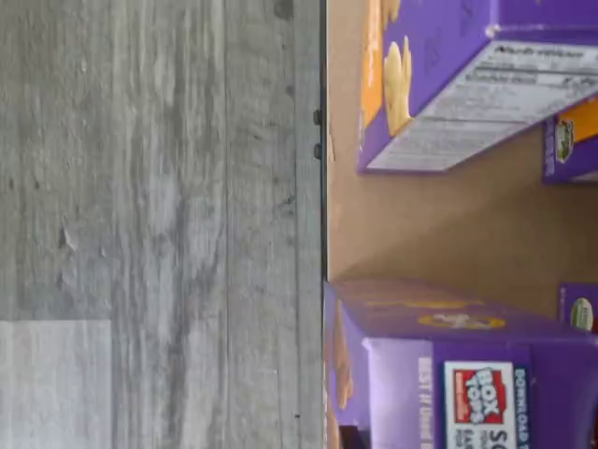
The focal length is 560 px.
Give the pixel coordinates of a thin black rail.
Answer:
[323, 187]

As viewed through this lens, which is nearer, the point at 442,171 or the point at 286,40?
the point at 442,171

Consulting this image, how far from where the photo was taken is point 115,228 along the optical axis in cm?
37.6

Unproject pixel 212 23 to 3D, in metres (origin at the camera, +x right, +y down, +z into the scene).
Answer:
(-0.064, -0.143, 0.385)

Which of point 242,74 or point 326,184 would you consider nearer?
point 326,184

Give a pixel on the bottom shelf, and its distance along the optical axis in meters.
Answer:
(420, 225), 0.318 meters

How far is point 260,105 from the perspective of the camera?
1.264 feet

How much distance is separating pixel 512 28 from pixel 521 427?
8.2cm

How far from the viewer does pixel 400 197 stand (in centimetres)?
31.8

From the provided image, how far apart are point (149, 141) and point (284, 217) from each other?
103mm

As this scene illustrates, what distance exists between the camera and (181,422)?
37.5cm

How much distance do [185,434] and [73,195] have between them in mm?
174

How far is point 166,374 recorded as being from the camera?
1.232ft

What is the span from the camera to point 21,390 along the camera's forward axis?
0.370m

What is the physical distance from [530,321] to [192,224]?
270mm

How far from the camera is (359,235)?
31.7 centimetres

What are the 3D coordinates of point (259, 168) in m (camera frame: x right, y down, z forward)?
(-0.033, -0.045, 0.384)

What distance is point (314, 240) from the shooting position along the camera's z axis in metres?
0.385

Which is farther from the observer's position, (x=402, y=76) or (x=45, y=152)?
(x=45, y=152)
